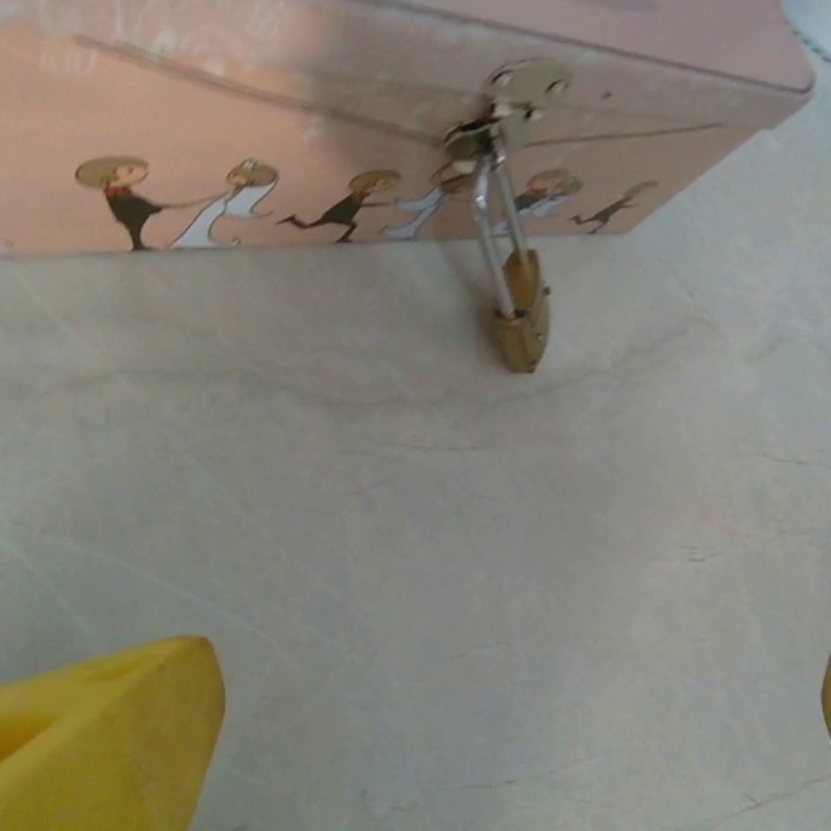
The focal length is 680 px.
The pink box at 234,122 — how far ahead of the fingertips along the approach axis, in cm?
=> about 7.8 cm
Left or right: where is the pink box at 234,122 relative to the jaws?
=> left
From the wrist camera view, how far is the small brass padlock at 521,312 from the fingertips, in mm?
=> about 129 mm
